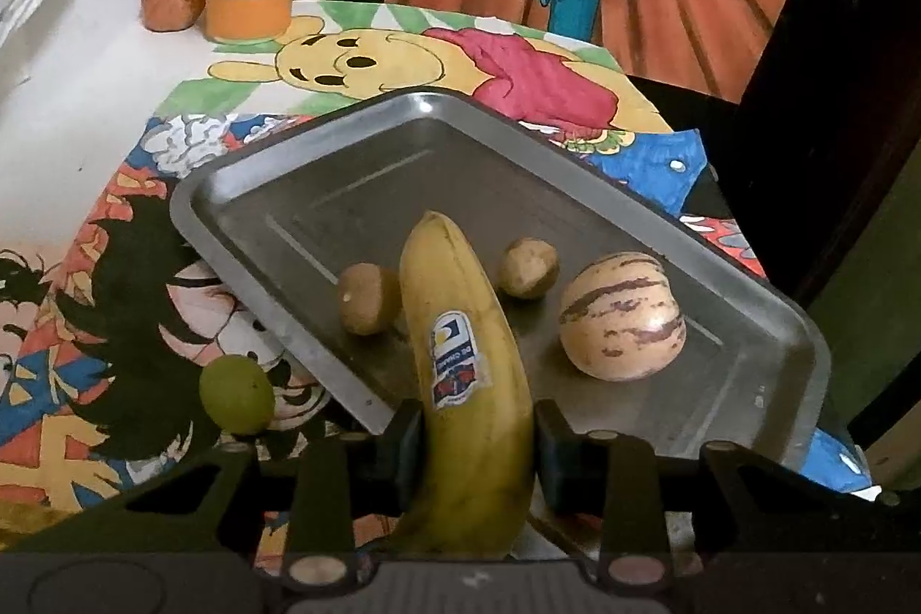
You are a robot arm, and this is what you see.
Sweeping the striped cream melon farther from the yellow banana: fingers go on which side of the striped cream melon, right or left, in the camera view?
left
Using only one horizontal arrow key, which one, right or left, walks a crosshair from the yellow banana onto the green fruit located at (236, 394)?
left
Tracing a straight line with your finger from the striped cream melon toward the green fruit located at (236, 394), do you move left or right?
left
